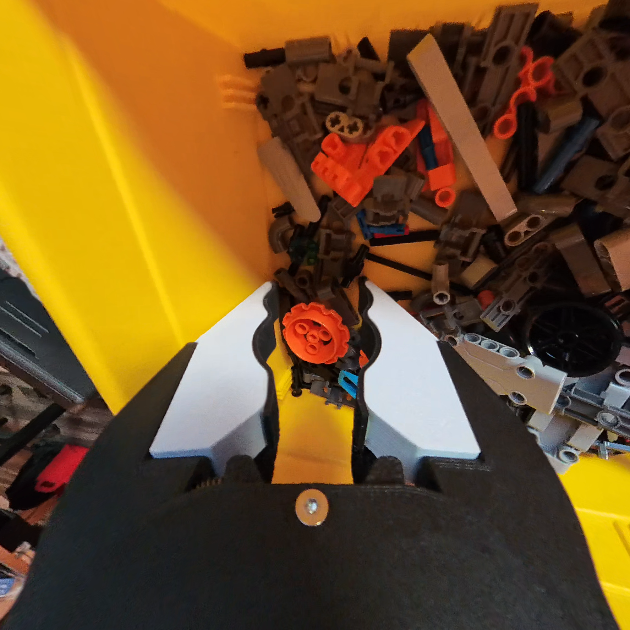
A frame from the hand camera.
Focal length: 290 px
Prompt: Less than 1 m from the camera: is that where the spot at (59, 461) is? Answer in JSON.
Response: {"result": false}

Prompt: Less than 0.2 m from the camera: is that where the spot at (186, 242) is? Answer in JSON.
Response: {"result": true}

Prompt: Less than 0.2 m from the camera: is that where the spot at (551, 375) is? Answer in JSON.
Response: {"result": true}

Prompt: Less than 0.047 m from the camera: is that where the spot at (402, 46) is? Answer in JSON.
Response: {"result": false}

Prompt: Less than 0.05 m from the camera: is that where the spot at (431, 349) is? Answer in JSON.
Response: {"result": false}

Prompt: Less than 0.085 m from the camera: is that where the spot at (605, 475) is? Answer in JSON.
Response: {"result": false}

